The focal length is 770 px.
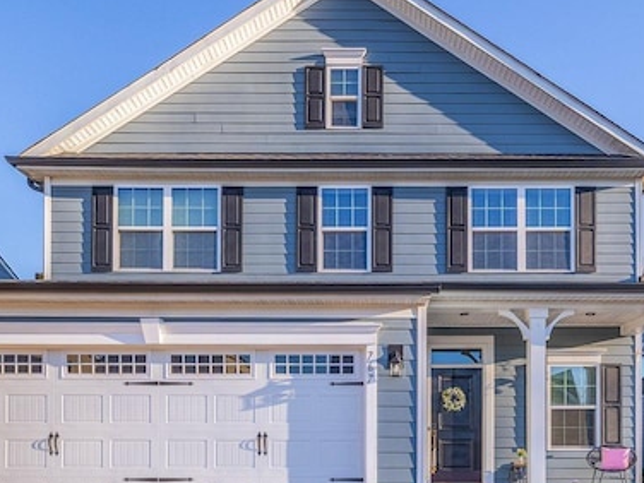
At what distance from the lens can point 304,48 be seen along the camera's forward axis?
12.5 meters

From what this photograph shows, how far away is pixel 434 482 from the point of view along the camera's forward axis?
12.2 m

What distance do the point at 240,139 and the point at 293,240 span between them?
1839mm

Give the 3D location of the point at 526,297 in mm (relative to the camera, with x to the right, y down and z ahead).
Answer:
(2801, 762, 10483)

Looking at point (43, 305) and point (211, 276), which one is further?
point (211, 276)

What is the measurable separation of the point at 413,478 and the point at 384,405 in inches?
37.4

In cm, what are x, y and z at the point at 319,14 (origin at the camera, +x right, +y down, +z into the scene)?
(-4, -363, 1260)

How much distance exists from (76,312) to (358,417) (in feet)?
12.3

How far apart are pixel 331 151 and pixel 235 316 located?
3.67 metres

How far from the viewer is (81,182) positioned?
11952mm

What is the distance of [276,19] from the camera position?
12.5m

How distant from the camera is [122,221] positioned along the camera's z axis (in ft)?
39.1

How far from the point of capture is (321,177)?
11.9m

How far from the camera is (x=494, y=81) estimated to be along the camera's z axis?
12.3 metres

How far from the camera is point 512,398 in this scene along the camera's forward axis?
1206 cm

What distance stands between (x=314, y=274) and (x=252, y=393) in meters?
2.61

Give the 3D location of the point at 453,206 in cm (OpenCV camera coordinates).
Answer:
(201, -53, 1182)

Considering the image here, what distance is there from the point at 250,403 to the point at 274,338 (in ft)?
2.84

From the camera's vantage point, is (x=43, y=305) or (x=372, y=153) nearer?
(x=43, y=305)

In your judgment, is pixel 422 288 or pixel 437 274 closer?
pixel 422 288

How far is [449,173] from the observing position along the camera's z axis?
11791mm
